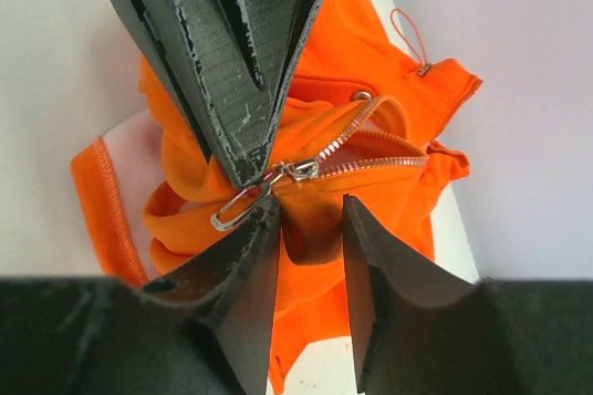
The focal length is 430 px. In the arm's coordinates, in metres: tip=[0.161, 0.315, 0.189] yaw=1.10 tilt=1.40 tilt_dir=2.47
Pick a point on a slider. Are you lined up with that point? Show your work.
Slider: pixel (298, 170)
Going straight down, the gripper lands at: (176, 241)
Offset right in the image ≈ 0.002 m
Offset up in the image ≈ 0.016 m
Image right, in the arm's axes = (cos(yaw), sin(yaw)) = (cos(1.10), sin(1.10)) = (0.454, 0.891)
Image up, in the arm's axes = (-sin(yaw), cos(yaw)) = (-0.891, 0.454)
Move = offset right · image right + offset up · image up = 0.002 · (0.454, 0.891) + 0.016 · (-0.891, 0.454) = (-0.013, 0.009) m
Goal = tip + move = (0.161, 0.315) + (-0.013, 0.009) = (0.148, 0.324) m
Distance to move = √((-0.013)² + 0.009²) = 0.016 m
Lined up (within 0.02 m)? 0.016 < 0.02, so yes
